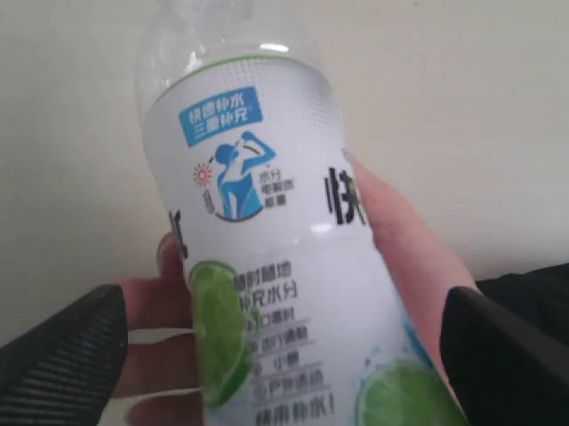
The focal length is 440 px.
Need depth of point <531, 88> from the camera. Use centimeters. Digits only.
31.4
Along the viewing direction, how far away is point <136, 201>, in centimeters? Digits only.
28.1
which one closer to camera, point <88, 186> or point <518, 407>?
point <518, 407>
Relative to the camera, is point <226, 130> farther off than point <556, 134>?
no
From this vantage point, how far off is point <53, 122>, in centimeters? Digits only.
29.0
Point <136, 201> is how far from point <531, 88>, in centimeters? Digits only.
28.3
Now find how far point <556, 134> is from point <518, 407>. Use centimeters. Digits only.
27.7
